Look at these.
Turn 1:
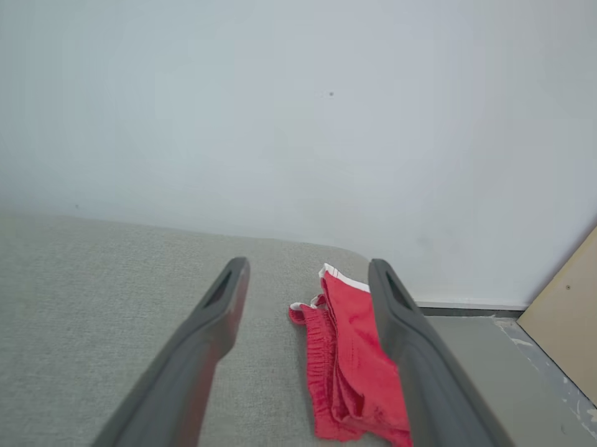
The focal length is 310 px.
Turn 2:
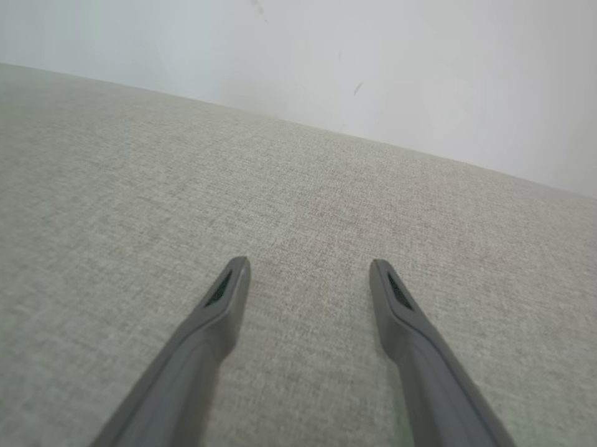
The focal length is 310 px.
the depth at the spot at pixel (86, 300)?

about 4 in

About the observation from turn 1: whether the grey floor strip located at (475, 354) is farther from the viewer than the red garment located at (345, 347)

yes

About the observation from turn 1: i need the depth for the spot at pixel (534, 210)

about 29 in

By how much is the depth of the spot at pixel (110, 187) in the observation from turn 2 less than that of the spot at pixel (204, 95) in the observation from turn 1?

14 in

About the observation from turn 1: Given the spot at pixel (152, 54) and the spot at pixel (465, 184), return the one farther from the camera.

the spot at pixel (465, 184)

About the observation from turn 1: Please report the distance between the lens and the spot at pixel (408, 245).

about 29 in

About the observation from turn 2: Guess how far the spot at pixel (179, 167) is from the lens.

about 7 in

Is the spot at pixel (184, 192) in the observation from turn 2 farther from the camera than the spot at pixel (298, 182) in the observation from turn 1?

no

